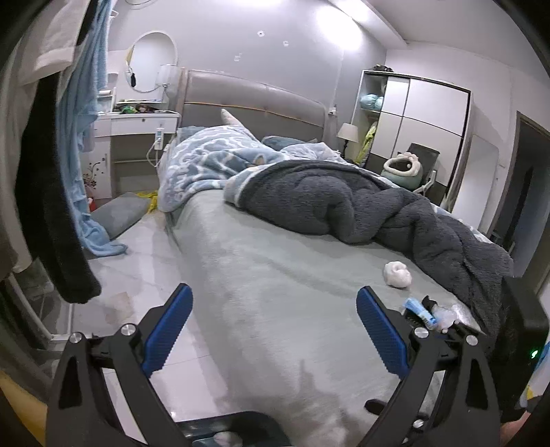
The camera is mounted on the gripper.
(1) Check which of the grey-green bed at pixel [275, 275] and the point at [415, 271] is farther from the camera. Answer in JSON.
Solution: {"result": "point at [415, 271]"}
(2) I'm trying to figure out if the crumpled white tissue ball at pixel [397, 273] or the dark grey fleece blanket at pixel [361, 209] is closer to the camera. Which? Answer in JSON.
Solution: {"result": "crumpled white tissue ball"}
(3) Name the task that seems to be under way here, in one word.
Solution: Tidying
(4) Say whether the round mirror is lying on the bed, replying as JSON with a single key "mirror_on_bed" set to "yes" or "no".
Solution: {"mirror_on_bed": "no"}
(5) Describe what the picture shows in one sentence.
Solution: A cluttered bedroom with a large bed covered by a pale sheet and rumpled blankets, a round mirror on a white dressing table, hanging clothes on the left, and black and blue gripper fingers in the foreground.
